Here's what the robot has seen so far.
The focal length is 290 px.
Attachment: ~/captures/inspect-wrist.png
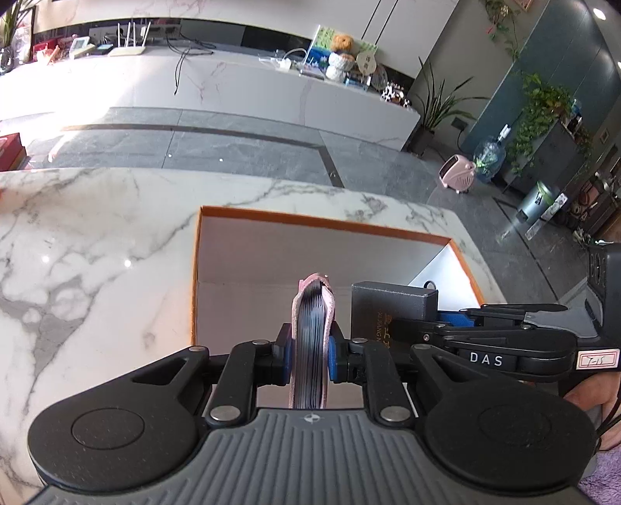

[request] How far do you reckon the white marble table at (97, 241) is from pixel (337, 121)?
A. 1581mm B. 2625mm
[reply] A. 1581mm
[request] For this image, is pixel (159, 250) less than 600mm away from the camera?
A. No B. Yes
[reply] B. Yes
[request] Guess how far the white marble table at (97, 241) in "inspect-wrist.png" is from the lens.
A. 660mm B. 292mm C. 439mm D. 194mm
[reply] B. 292mm
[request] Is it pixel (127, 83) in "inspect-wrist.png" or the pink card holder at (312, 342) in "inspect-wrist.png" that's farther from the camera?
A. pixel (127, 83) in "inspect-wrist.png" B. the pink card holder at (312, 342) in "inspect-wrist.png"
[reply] A. pixel (127, 83) in "inspect-wrist.png"
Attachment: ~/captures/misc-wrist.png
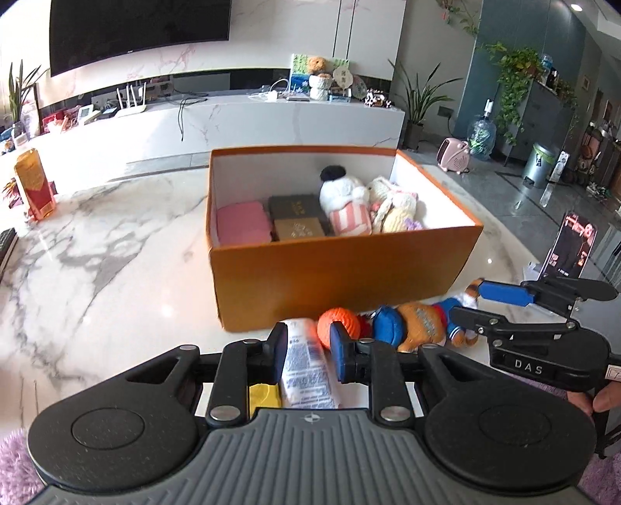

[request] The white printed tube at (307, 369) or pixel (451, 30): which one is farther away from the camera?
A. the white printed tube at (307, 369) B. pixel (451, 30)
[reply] B. pixel (451, 30)
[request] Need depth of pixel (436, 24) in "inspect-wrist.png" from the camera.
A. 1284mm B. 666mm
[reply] A. 1284mm
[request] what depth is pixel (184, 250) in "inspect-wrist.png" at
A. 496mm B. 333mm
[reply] B. 333mm
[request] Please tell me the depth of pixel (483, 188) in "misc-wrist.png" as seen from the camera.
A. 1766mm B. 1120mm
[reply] A. 1766mm
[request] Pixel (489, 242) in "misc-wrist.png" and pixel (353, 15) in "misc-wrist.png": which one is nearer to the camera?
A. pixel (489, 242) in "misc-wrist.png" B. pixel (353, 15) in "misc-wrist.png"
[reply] A. pixel (489, 242) in "misc-wrist.png"
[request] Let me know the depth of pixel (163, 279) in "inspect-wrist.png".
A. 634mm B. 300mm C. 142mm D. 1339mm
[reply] B. 300mm
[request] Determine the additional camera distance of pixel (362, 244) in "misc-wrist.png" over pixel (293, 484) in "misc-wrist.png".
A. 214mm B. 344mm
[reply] A. 214mm
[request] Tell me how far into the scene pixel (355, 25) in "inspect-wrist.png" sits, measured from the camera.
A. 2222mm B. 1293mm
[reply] B. 1293mm
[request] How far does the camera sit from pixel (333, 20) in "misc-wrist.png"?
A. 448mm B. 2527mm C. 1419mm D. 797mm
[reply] C. 1419mm
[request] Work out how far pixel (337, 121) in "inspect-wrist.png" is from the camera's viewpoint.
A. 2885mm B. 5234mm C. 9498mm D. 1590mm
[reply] D. 1590mm
